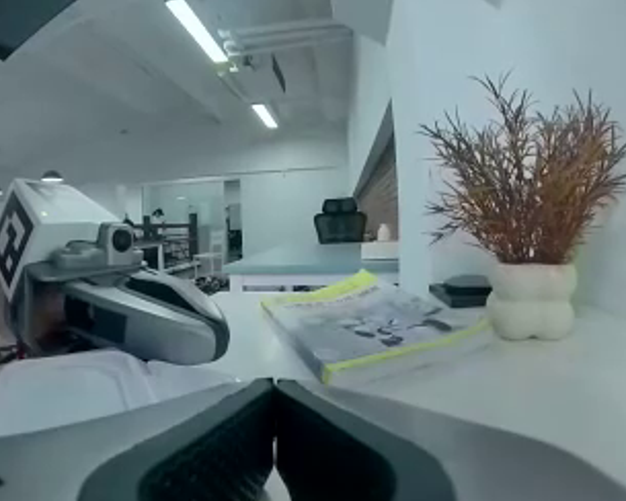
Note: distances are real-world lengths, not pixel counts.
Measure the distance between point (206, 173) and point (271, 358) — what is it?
472.4 centimetres

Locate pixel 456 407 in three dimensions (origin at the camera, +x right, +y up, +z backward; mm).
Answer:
(106, -114, -207)

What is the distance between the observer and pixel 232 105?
4.561 m

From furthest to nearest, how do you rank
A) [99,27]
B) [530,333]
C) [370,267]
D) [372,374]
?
[99,27]
[370,267]
[530,333]
[372,374]

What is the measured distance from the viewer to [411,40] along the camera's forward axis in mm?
573

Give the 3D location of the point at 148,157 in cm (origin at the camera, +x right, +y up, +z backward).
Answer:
(-267.1, 152.8, -447.3)

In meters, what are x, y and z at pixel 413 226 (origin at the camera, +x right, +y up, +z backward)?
(0.247, 0.056, -0.747)

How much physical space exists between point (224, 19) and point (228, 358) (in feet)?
12.659

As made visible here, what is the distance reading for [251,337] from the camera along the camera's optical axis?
0.355 m

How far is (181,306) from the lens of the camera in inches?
7.63

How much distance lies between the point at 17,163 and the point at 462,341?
702.6cm

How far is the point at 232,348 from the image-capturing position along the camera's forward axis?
32.6cm

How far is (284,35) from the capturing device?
296.8 cm

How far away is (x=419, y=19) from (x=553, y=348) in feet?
2.080

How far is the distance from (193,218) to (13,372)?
4.775 meters

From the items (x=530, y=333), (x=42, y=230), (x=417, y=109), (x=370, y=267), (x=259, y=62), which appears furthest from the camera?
(x=259, y=62)

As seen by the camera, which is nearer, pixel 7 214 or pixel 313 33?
pixel 7 214

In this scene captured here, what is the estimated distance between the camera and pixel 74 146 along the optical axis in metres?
4.371

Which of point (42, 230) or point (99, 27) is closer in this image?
point (42, 230)

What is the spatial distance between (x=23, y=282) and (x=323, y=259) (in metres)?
1.220

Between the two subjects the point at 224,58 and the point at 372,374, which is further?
the point at 224,58

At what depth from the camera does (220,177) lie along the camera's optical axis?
14.932 ft

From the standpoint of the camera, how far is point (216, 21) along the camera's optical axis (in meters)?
2.892
